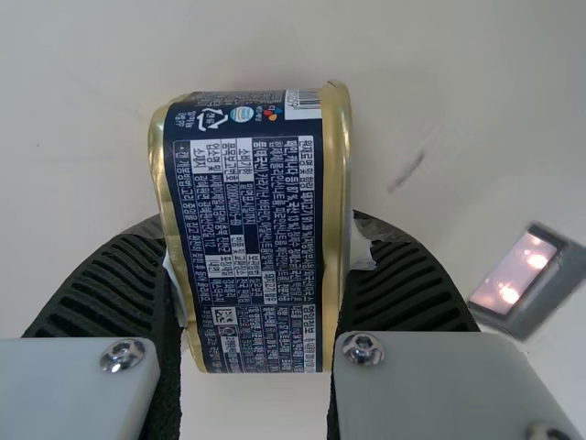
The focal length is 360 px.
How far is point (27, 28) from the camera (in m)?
0.125
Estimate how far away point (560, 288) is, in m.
0.193
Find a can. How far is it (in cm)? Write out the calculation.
Pixel: (237, 193)
Endpoints: (163, 230), (349, 227)
Apparent size = √((349 - 163)² + (230 - 227)²) = 186 px
True size ≈ 4.5 cm
Distance from the camera = focal length × true size / apparent size = 360 × 4.5 / 186 = 8.7 cm
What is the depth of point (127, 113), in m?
0.139
